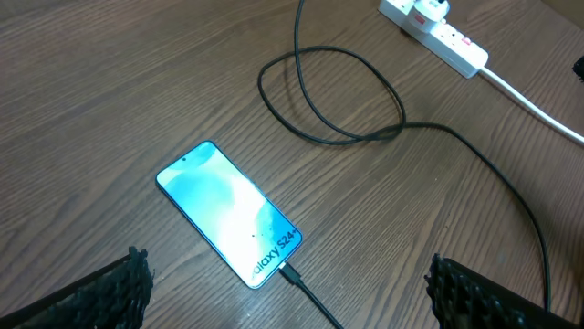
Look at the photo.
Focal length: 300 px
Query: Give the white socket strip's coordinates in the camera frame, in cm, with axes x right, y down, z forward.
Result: 27.0, -19.3, 49.0
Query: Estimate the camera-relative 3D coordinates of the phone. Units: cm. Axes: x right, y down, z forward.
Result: -4.6, 6.8, 30.6
